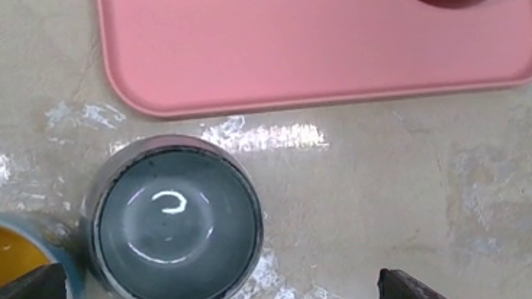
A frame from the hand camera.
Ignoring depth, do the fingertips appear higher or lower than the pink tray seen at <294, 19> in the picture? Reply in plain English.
In the picture, the fingertips appear lower than the pink tray seen at <294, 19>.
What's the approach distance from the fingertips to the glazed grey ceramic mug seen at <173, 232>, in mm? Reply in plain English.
Still 128 millimetres.
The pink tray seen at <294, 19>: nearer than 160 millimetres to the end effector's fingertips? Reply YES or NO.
NO
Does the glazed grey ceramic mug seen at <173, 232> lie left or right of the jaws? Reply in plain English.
Left for the glazed grey ceramic mug seen at <173, 232>.
